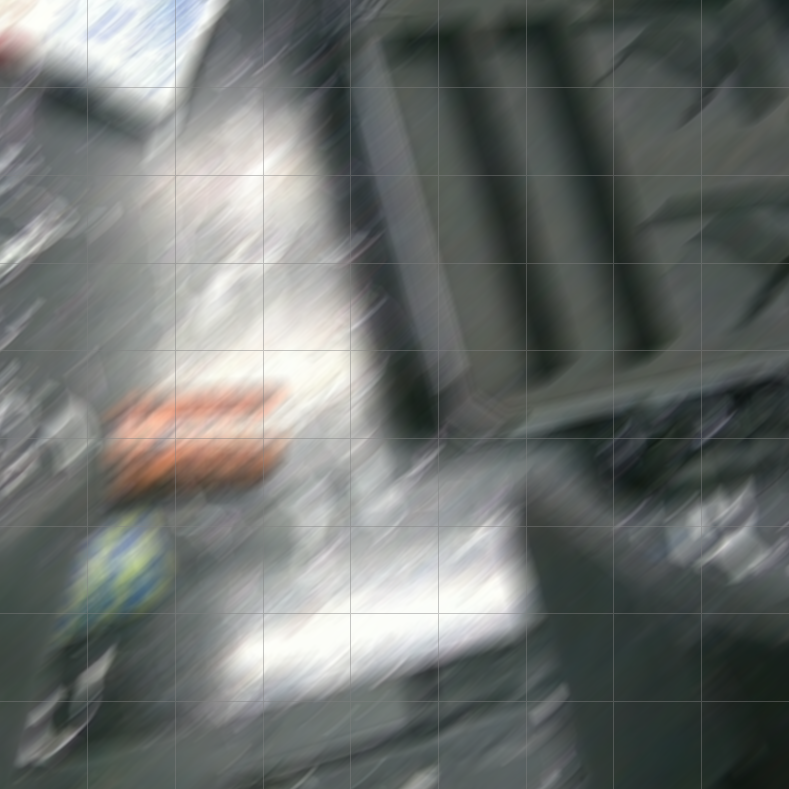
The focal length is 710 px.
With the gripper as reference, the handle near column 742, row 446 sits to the right.
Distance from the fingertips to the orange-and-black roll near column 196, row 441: 14.6cm.
